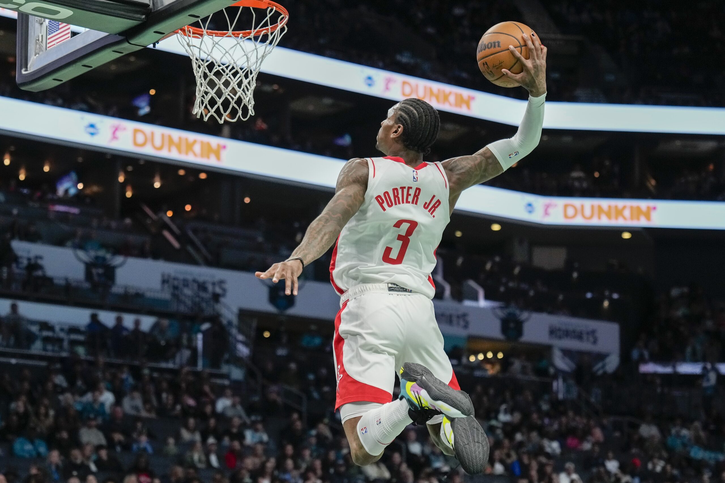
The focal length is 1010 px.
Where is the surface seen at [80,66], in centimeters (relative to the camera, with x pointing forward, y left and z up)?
(626, 175, 109)

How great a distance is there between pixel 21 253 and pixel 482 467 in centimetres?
1878

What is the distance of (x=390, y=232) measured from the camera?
5.46m

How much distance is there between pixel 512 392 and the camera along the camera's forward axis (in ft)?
78.0

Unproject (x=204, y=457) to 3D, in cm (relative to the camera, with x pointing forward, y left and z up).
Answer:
(1551, 242, -332)

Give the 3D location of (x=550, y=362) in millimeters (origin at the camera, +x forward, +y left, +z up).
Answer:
(29516, -5499, -3545)

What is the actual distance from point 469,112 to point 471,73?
271 cm

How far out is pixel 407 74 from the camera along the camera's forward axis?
3120cm

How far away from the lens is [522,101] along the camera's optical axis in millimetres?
33500

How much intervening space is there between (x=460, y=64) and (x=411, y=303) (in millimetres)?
30387

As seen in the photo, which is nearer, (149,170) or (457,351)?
(457,351)

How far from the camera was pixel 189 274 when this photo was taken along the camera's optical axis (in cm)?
2445

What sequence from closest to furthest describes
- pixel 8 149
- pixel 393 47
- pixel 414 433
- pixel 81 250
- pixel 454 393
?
pixel 454 393, pixel 414 433, pixel 81 250, pixel 8 149, pixel 393 47

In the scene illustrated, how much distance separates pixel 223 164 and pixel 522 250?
522 inches

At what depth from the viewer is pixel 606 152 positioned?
123ft

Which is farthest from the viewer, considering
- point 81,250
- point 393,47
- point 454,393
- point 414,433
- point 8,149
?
point 393,47

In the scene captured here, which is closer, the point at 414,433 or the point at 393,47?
the point at 414,433

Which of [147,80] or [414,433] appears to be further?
[147,80]

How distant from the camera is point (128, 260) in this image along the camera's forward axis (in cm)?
2325

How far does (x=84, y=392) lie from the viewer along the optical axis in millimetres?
16719

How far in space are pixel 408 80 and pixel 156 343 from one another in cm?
1449

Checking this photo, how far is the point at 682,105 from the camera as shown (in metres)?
34.0

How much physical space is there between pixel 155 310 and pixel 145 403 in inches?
228
